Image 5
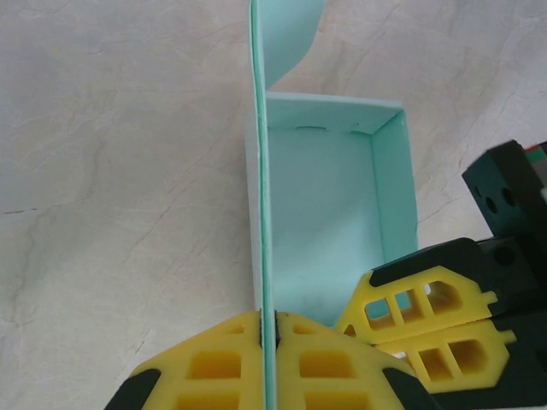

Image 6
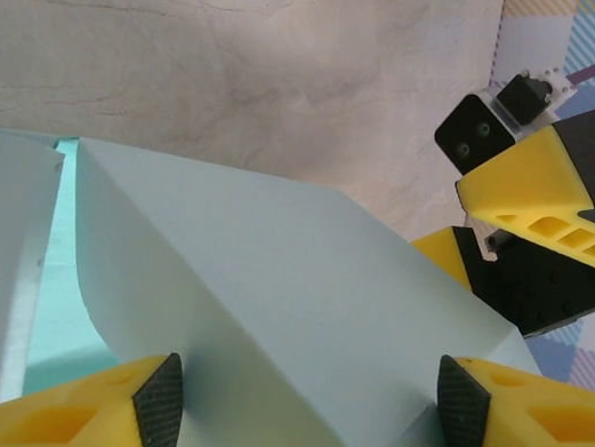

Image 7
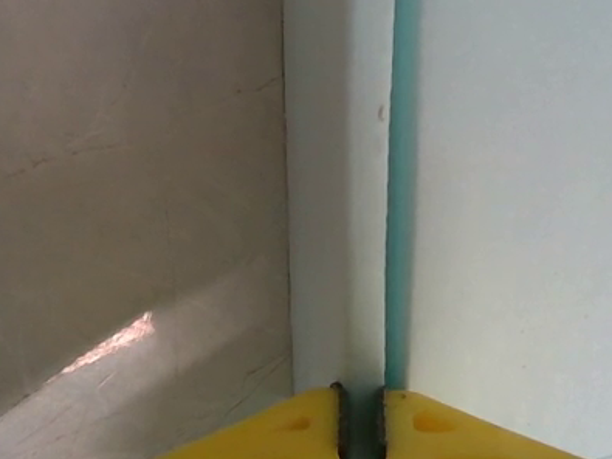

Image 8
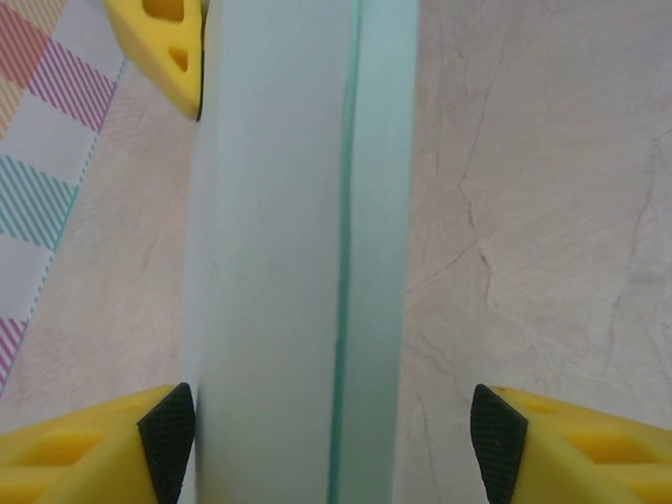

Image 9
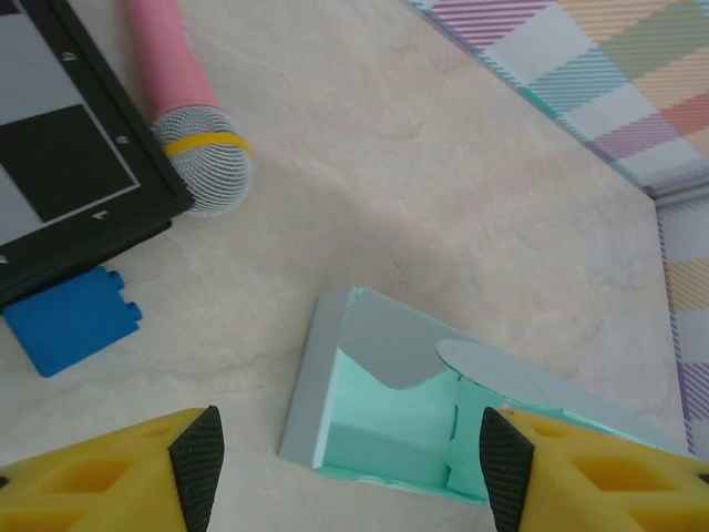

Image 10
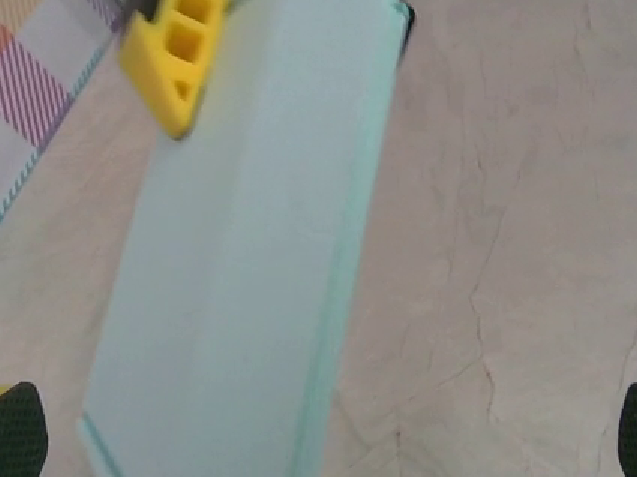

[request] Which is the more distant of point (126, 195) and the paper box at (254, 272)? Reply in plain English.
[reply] Point (126, 195) sits farther back.
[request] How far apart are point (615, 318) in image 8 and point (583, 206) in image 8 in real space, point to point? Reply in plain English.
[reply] Looks like 5.2 cm.
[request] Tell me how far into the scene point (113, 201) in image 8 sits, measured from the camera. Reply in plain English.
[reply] It's about 43.6 cm away.
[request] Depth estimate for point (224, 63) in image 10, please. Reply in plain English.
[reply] 17.7 cm.
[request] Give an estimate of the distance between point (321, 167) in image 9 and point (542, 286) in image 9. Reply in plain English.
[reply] They're about 28.8 cm apart.
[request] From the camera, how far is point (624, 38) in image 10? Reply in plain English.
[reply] 39.2 cm from the camera.
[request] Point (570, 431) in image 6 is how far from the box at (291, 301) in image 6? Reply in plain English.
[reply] Around 5.9 cm, point to point.
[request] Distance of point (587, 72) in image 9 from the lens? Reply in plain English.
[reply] I'd estimate 51.8 cm.
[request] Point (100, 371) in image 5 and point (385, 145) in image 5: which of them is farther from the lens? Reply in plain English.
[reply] Farther: point (385, 145) in image 5
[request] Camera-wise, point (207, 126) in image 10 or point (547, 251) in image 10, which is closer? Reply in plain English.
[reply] Point (207, 126) in image 10 is the nearer one.
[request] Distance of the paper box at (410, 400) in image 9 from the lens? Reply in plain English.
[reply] Around 31.9 cm.
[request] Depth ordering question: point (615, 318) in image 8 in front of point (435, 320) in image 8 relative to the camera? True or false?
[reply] true
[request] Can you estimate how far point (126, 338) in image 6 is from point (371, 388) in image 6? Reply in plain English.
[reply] Best guess: 7.0 cm.
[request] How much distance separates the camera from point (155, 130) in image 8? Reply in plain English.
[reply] I'd estimate 44.4 cm.
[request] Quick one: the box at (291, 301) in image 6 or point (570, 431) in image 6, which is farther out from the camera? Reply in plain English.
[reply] It would be the box at (291, 301) in image 6.
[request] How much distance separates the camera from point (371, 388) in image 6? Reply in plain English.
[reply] Close to 9.0 cm.
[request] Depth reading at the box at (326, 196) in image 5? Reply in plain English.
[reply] Looks like 25.0 cm.
